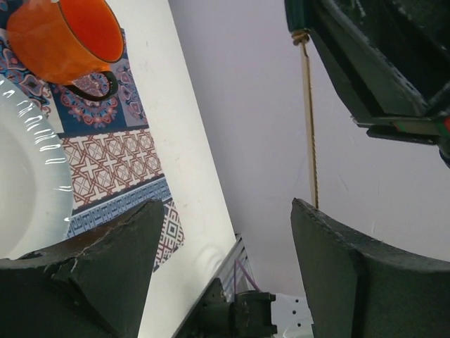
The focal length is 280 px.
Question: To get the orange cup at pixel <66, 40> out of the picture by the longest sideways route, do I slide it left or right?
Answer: Right

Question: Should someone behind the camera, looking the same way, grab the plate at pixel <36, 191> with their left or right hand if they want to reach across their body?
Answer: Right

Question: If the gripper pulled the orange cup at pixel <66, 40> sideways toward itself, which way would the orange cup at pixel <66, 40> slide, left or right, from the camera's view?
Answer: Right

